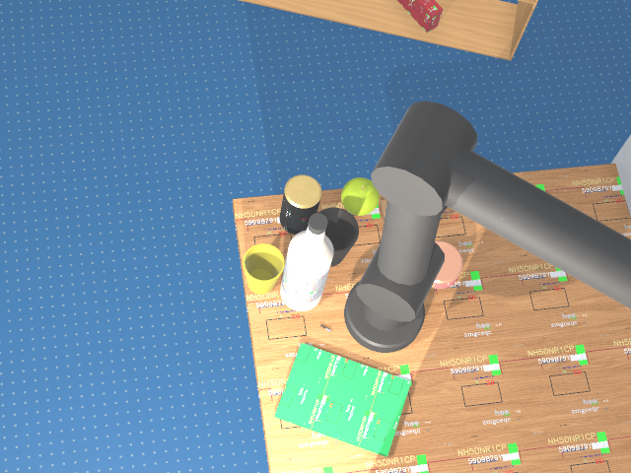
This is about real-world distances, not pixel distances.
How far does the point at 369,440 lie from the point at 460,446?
162 millimetres

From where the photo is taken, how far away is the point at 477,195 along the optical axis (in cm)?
167.6

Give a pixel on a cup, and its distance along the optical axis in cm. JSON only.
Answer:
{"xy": [262, 267], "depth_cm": 224.3}

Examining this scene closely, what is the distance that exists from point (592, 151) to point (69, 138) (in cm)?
137.0

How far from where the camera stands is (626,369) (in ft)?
7.362

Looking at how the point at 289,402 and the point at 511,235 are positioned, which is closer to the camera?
the point at 511,235

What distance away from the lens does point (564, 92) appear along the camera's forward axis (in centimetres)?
338.1

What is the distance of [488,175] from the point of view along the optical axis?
167.9 centimetres

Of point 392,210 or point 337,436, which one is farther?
point 337,436

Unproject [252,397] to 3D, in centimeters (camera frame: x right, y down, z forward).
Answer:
(-14.8, 38.1, 294.2)

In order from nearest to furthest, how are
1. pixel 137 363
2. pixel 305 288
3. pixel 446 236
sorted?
pixel 305 288 < pixel 446 236 < pixel 137 363

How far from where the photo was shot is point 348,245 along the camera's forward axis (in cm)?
224.5

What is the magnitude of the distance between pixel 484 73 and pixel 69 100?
1.110 meters

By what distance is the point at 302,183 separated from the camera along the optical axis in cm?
219.4

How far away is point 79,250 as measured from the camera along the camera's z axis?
305.0 centimetres

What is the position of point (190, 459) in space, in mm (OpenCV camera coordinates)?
(-287, 514, 2867)

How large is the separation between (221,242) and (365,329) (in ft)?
3.202

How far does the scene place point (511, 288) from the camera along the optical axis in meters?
2.286

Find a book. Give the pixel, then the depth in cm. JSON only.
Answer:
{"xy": [343, 399], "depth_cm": 215.6}
